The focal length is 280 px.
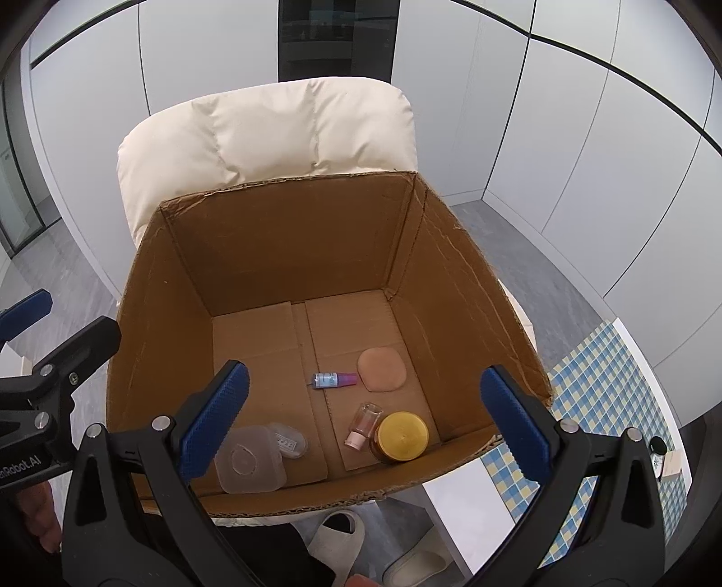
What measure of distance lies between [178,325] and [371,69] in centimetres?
87.4

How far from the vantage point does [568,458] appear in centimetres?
4.7

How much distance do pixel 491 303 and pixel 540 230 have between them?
1304 millimetres

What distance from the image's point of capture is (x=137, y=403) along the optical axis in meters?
0.139

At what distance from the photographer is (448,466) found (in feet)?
0.393

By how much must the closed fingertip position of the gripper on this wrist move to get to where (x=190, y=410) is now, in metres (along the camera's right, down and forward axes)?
(-0.055, 0.003, -0.060)

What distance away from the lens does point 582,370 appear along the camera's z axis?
0.333 m

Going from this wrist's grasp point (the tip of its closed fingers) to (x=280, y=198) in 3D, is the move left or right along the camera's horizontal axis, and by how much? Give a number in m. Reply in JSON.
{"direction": "left", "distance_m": 0.086}

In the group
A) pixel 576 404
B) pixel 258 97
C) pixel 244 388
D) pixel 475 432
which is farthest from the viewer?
pixel 258 97

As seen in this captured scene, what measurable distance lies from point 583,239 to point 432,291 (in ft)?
3.852

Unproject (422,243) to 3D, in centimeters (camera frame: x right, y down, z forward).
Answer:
(7.3, -5.0, 32.4)

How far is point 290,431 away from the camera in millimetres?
286

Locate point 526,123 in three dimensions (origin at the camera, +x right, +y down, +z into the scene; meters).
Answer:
(0.806, -0.792, 1.006)

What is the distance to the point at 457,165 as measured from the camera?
119.9 cm

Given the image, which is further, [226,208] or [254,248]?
[254,248]

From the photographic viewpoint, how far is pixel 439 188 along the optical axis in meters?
1.271

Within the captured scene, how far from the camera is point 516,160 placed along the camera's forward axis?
3.815 feet

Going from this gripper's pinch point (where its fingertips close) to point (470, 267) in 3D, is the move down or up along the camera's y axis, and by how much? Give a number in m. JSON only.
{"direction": "up", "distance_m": 0.052}

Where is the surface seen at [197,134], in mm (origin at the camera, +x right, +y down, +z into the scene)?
(-251, -230, 323)

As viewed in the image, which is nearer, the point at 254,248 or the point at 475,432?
the point at 475,432

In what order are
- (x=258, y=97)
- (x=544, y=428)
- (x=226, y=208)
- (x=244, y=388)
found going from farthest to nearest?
(x=258, y=97) → (x=226, y=208) → (x=244, y=388) → (x=544, y=428)

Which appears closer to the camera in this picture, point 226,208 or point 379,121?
point 226,208

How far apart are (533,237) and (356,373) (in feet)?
4.363

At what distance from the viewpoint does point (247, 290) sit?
366mm

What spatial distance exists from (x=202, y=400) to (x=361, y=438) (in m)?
0.260

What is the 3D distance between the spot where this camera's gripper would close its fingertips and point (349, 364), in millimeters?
251

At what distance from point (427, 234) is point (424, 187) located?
0.055 metres
